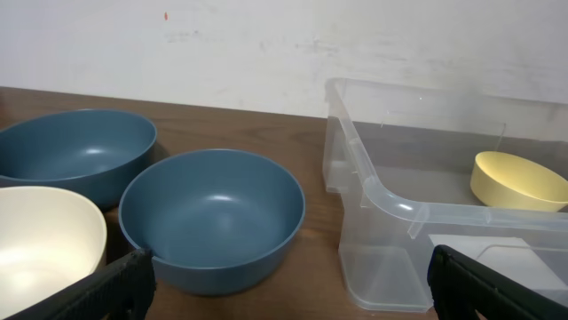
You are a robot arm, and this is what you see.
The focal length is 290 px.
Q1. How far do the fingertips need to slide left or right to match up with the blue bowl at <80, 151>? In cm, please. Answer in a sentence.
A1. With respect to the gripper tips, the lateral displacement of the blue bowl at <80, 151> is 28.6 cm to the left.

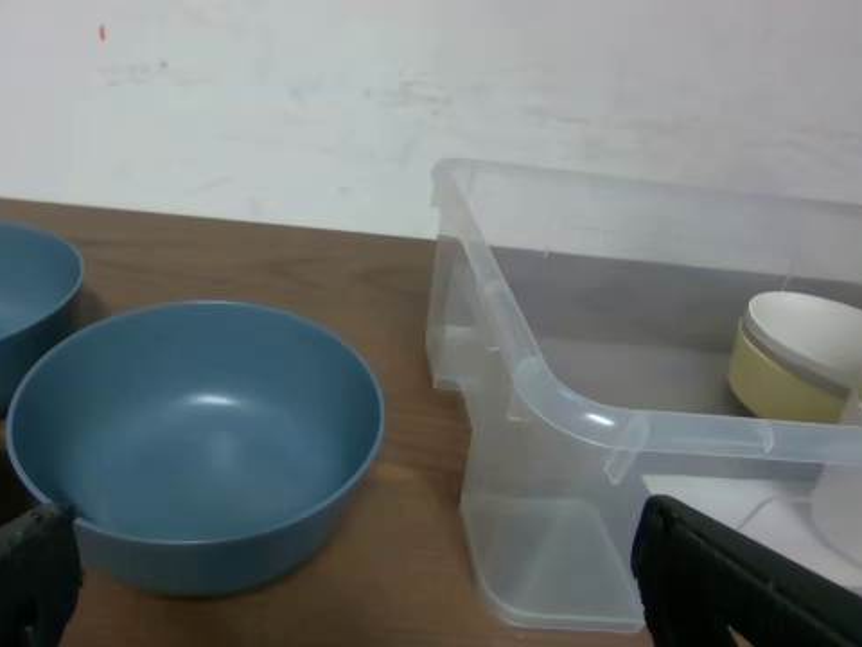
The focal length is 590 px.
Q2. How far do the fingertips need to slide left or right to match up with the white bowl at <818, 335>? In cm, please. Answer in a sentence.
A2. With respect to the gripper tips, the lateral displacement of the white bowl at <818, 335> is 31.9 cm to the right.

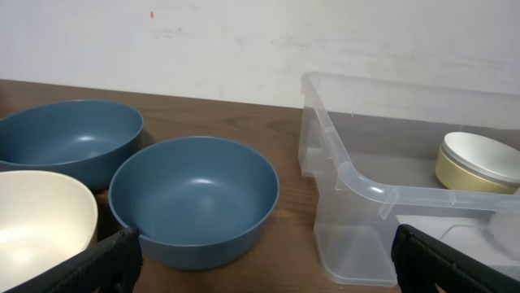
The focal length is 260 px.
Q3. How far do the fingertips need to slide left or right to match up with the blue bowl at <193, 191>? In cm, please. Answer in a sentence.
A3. With respect to the gripper tips, the lateral displacement of the blue bowl at <193, 191> is 8.9 cm to the left.

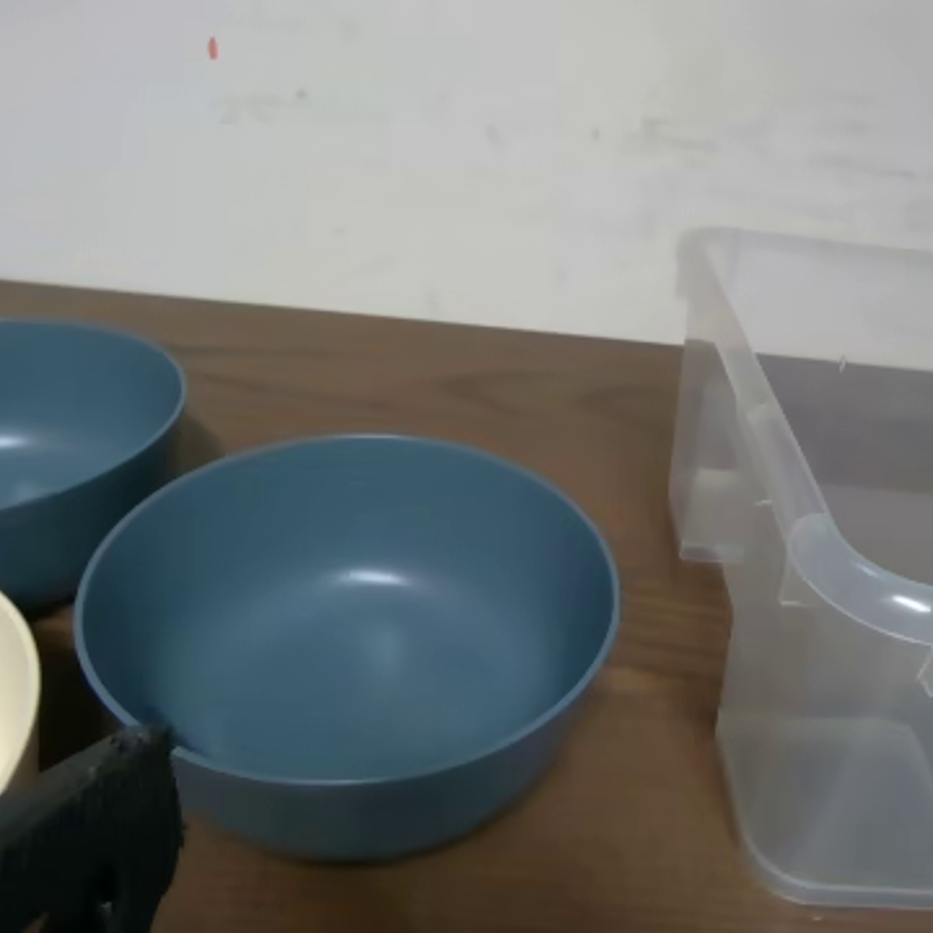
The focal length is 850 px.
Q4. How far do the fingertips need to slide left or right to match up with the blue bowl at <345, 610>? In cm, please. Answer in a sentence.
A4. With respect to the gripper tips, the lateral displacement of the blue bowl at <345, 610> is 8.9 cm to the left.

